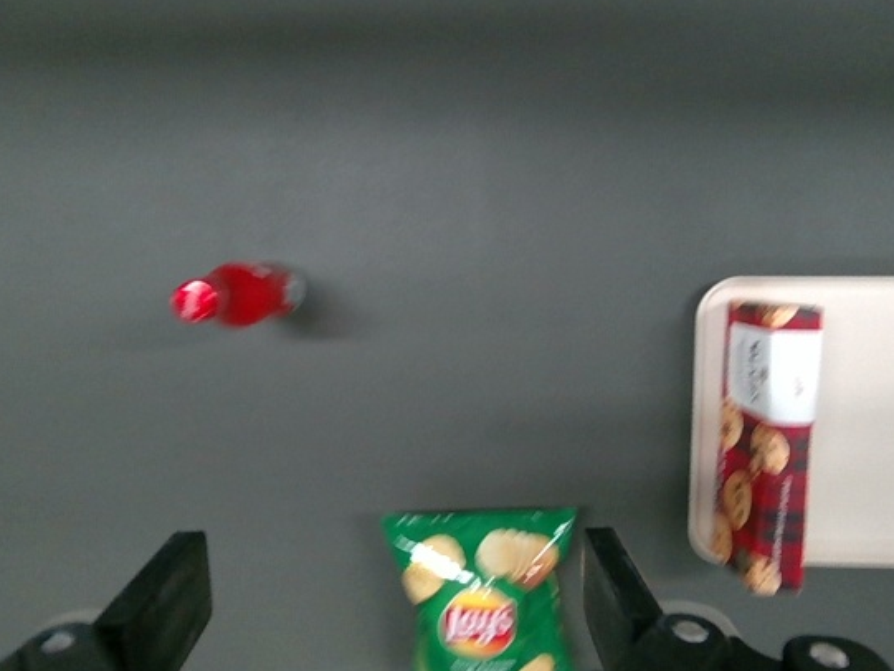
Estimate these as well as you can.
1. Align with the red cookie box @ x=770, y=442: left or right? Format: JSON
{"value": "right"}
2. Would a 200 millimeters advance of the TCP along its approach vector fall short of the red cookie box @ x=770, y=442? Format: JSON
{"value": true}
